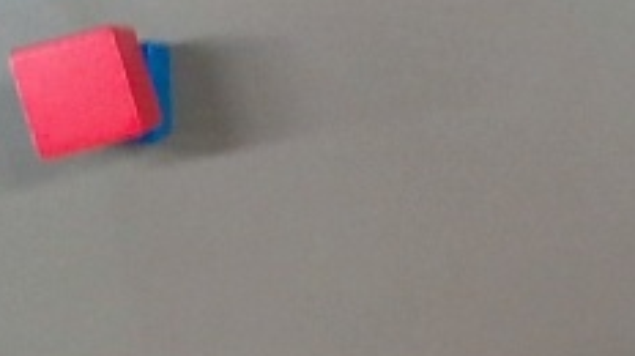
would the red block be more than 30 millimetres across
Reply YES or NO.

YES

